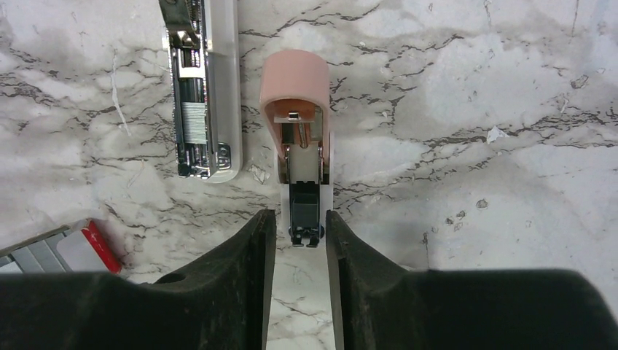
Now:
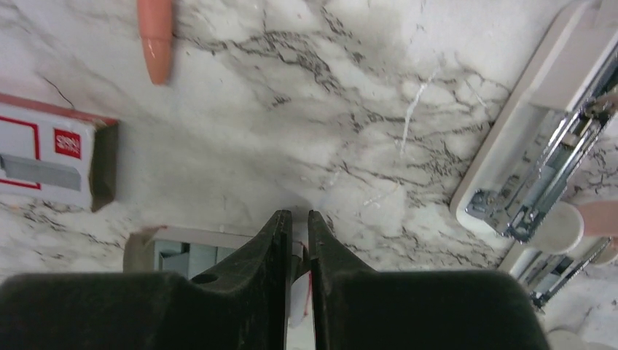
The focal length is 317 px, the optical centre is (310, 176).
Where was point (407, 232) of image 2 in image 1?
[177, 201]
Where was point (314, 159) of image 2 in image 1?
[69, 161]
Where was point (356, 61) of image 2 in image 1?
[54, 77]
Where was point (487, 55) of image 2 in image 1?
[145, 31]
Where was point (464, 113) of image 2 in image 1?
[158, 84]
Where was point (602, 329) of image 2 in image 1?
[457, 255]
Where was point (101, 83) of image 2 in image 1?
out of view
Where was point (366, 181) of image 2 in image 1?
[117, 166]
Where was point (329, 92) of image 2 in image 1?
[50, 107]
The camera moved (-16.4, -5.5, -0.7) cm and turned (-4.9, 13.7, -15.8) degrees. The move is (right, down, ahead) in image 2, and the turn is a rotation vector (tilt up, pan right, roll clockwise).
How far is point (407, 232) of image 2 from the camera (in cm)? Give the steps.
In image 1: (177, 201)
Lens distortion: small
Corrected for the turn = (177, 201) rotated by (4.9, -13.7, 15.8) degrees = (78, 122)
Shift in x = 78 - 407 = -329 px
Pixels from centre = 78 - 310 = -232 px
Depth = (focal length * move right - pixels from centre * move ahead) / shift = (317 * (-16.4) - (-232) * (-0.7)) / (-329) = (-5198.8 - 162.4) / (-329) = -5361.2 / (-329) = 16.3 cm
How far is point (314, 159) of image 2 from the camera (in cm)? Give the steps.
In image 1: (69, 161)
Lens distortion: small
Corrected for the turn = (69, 161) rotated by (4.9, -13.7, 15.8) degrees = (-64, 30)
Shift in x = -64 - 314 = -378 px
Pixels from centre = -64 - 310 = -374 px
Depth = (focal length * move right - pixels from centre * move ahead) / shift = (317 * (-16.4) - (-374) * (-0.7)) / (-378) = (-5198.8 - 261.8) / (-378) = -5460.6 / (-378) = 14.4 cm
